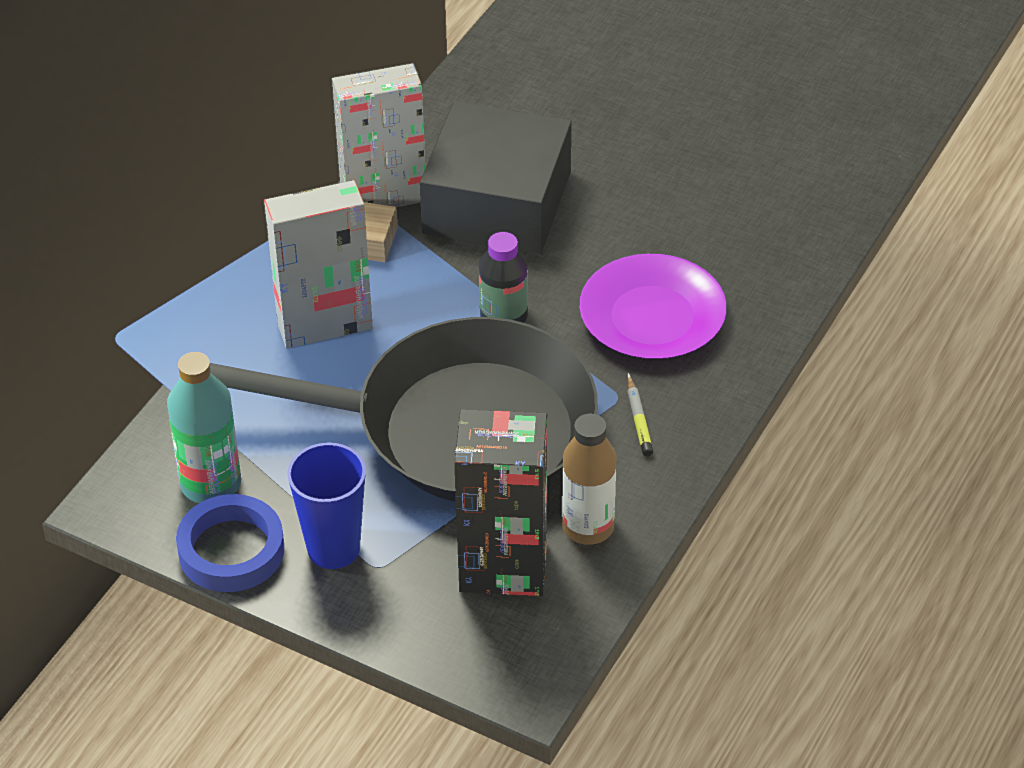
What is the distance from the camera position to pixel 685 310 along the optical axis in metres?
2.74

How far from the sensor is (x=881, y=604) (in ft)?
11.40

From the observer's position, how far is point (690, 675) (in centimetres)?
339.6

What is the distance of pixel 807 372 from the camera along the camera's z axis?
376.6cm

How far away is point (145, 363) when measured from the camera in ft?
8.84

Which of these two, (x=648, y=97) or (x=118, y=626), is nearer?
(x=648, y=97)

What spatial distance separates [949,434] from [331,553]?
4.732 ft

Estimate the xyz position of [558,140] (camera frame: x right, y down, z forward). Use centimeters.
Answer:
(5.1, -26.6, 281.2)

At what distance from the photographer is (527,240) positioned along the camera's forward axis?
9.157 ft

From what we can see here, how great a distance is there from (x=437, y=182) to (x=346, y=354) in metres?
0.22

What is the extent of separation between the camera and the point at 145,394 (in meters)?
3.40

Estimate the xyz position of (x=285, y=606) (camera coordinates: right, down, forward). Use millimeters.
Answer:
(-218, 214, 2476)

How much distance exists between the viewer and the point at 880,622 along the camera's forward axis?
345.3 cm

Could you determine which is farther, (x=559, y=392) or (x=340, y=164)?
(x=340, y=164)

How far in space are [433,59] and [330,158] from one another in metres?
0.29

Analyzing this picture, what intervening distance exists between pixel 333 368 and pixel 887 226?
638mm

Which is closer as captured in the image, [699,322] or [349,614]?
[349,614]
